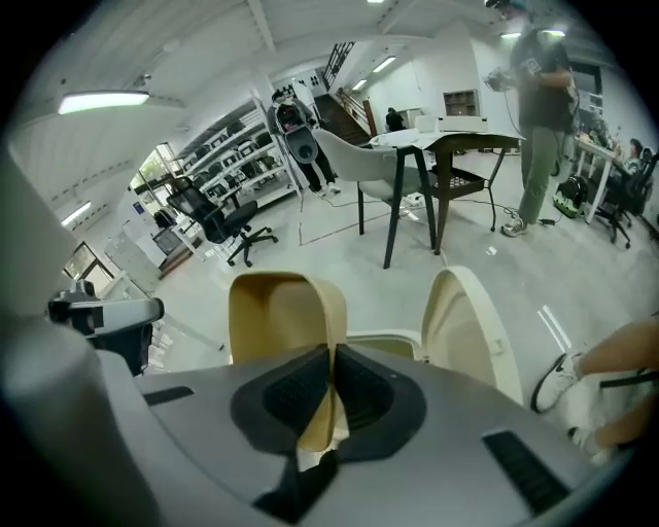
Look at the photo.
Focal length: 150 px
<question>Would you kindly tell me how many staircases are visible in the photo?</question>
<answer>There is one staircase visible, towards the back of the room.</answer>
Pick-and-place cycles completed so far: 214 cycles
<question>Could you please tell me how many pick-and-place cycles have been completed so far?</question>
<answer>So far, 214 cycles have been completed.</answer>
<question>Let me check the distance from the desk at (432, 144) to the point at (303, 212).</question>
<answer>5.9 ft</answer>
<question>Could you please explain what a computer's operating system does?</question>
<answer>An operating system manages the computer's hardware and lets other programs run on it.</answer>
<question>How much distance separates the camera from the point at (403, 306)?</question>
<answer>2.4 ft</answer>
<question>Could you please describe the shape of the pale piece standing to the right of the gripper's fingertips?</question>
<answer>It is a flat, upright panel with a rounded, roughly oval outline.</answer>
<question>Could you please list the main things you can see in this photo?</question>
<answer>I can see a robot gripper, a tan bin and a pale lid-like piece, chairs, tables, shelves, a staircase, ceiling lights and several people.</answer>
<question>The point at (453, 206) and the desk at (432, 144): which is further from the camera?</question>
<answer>the point at (453, 206)</answer>
